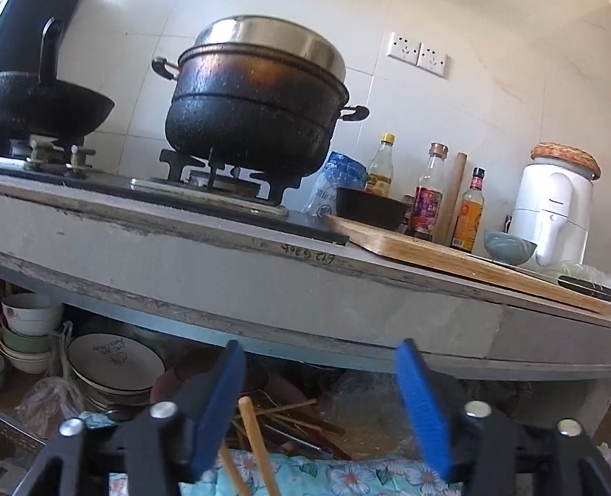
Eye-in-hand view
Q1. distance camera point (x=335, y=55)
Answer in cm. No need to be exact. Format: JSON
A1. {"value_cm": 44}

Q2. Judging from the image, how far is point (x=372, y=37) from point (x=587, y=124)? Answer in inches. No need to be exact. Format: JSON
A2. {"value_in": 36}

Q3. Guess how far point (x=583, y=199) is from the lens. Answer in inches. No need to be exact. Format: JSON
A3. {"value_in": 23}

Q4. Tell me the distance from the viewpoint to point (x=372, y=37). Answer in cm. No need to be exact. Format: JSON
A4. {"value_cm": 76}

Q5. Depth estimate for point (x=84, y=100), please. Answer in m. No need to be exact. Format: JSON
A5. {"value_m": 0.43}

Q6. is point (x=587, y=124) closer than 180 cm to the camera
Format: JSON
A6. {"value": true}

